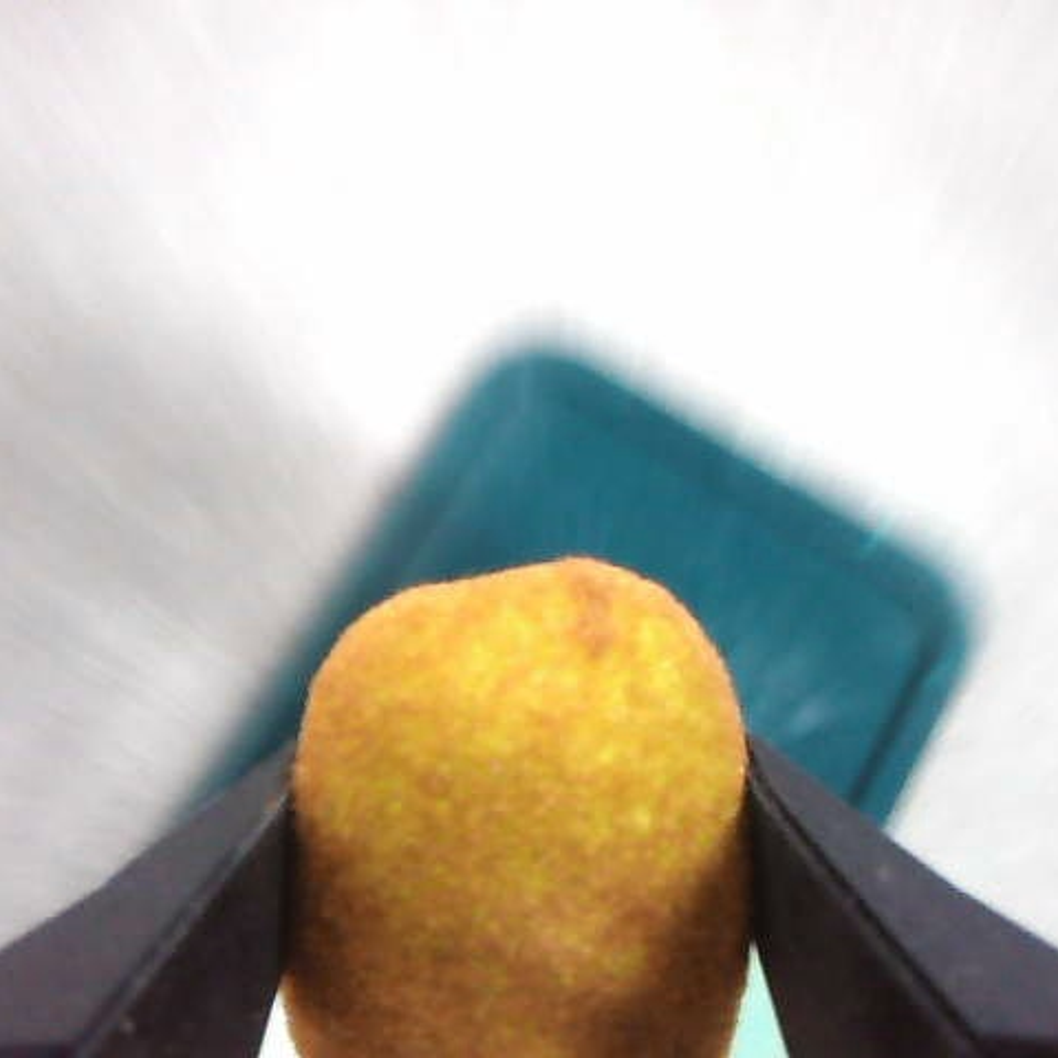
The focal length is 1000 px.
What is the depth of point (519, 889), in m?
0.092
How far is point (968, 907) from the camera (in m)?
0.083
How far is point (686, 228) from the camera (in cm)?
33.0
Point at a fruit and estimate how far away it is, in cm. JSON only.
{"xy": [519, 882], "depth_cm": 9.2}
